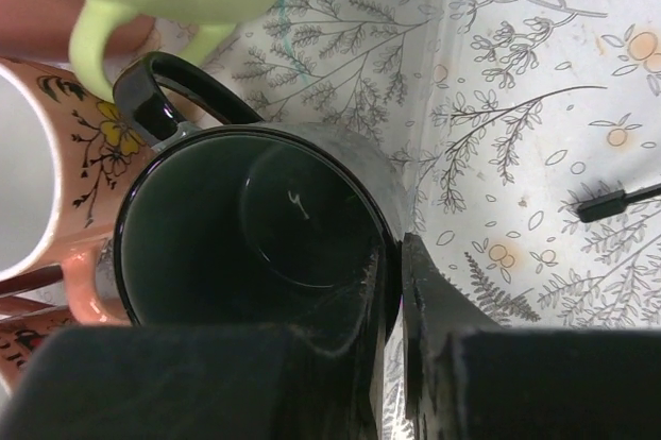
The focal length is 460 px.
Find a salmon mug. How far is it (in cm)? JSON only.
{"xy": [84, 157], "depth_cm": 16.0}
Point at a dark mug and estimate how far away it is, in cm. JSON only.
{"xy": [259, 230], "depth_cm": 19.2}
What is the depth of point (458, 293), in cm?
9.4
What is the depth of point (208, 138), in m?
0.139
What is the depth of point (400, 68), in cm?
23.0
